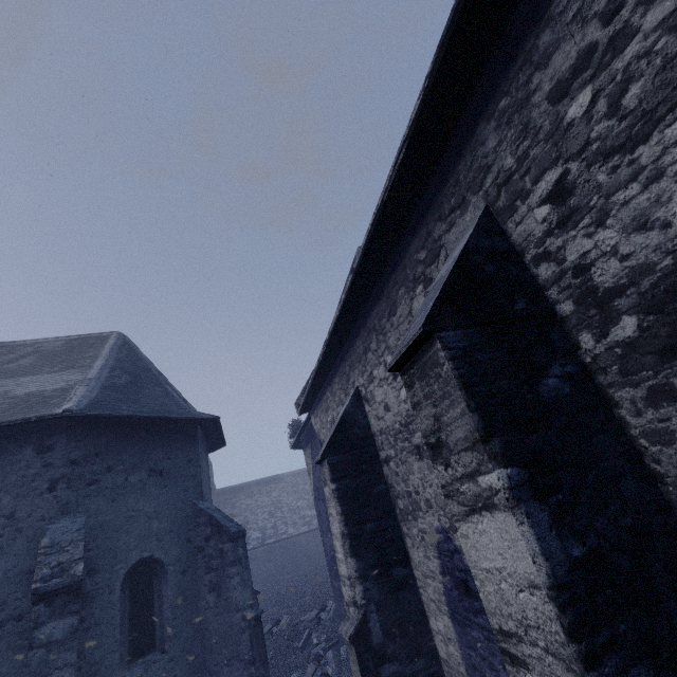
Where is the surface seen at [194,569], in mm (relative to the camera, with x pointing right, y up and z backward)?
(-3632, -5815, -8516)

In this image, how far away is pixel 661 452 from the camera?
2.04 m

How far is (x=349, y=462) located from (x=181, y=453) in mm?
6061

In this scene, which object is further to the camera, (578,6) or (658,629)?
(578,6)

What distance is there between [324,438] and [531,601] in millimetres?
8234

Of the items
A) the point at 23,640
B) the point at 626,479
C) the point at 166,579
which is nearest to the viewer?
the point at 626,479

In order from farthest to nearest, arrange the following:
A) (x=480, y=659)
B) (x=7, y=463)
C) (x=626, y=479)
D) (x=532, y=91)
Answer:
1. (x=7, y=463)
2. (x=480, y=659)
3. (x=532, y=91)
4. (x=626, y=479)

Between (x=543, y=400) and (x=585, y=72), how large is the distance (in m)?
2.14

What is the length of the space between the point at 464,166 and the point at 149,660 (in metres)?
10.7

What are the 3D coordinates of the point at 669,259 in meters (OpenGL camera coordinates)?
(1.86, 0.44, -1.90)

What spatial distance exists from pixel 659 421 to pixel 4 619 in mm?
10042

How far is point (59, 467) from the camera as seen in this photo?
741 cm

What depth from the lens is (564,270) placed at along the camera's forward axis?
8.12 feet

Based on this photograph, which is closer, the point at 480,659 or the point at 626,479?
the point at 626,479

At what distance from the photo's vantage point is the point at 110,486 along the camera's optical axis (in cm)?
795

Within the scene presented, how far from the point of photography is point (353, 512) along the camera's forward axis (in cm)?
559

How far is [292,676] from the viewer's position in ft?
28.7

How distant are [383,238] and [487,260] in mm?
2037

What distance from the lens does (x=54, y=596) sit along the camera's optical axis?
574 cm

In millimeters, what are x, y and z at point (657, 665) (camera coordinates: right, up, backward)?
(1506, -1546, -1599)

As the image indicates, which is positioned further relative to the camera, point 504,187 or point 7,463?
point 7,463

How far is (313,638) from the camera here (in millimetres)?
11570

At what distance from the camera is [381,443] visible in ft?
19.5
